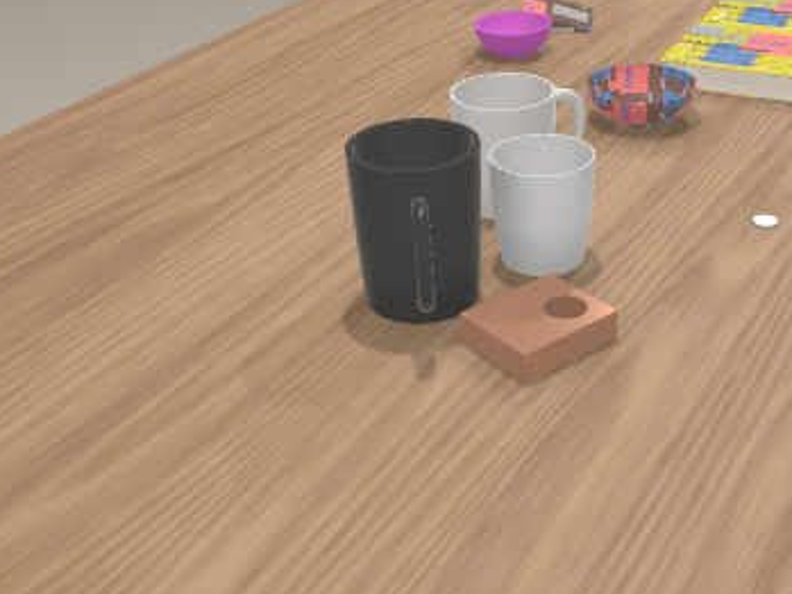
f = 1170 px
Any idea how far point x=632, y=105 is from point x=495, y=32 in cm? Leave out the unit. 29
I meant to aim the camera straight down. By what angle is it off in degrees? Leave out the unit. 59
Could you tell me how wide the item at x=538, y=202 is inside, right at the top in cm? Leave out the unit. 7
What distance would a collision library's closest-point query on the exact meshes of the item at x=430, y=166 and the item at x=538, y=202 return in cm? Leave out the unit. 2
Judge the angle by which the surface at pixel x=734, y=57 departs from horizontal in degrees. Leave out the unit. 1
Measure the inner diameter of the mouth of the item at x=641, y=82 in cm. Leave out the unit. 10
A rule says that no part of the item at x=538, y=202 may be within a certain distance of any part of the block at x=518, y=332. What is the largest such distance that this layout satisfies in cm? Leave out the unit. 3
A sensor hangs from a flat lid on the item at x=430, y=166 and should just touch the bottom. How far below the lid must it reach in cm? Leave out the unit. 11
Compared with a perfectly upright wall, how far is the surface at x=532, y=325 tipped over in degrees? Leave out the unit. 89
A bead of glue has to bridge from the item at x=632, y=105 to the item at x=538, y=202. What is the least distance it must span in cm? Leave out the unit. 19
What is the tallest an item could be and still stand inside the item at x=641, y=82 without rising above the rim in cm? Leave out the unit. 3
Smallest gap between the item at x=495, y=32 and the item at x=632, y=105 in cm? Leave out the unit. 13
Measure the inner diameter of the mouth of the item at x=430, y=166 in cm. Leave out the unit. 8
